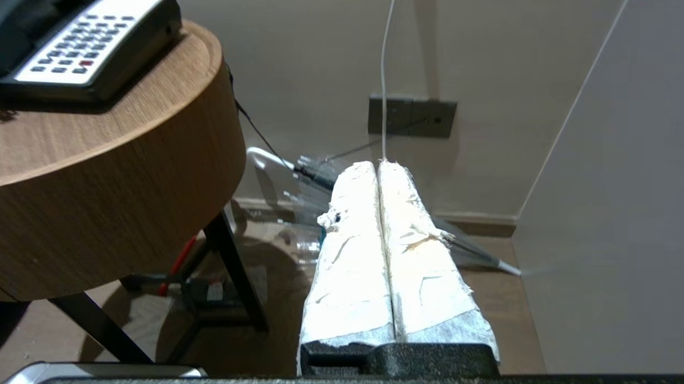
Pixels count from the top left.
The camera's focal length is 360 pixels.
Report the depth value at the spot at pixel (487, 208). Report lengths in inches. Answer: approx. 36.3 inches
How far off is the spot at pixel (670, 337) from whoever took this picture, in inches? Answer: approx. 17.2 inches
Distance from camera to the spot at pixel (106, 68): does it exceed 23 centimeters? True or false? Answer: true
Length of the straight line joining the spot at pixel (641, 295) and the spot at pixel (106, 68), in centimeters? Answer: approx. 71.5 centimeters
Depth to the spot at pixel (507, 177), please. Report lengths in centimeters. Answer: approx. 83.4 centimeters
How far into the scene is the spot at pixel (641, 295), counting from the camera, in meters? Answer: approx. 0.486 meters
